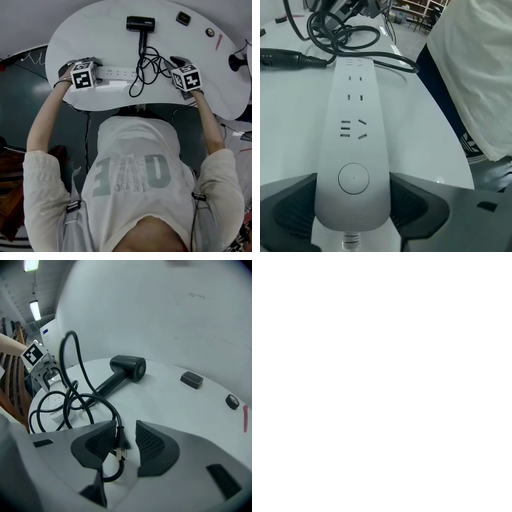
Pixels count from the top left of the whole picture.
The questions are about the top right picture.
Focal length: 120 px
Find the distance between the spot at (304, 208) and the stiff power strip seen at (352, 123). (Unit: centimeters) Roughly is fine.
9 cm
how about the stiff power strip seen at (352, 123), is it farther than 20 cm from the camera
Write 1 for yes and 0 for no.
0
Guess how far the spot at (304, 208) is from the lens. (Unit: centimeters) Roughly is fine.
7 cm
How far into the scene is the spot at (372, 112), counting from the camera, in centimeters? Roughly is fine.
12 cm
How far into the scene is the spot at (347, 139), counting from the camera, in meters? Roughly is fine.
0.11 m
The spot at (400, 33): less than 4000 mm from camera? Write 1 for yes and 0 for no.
1
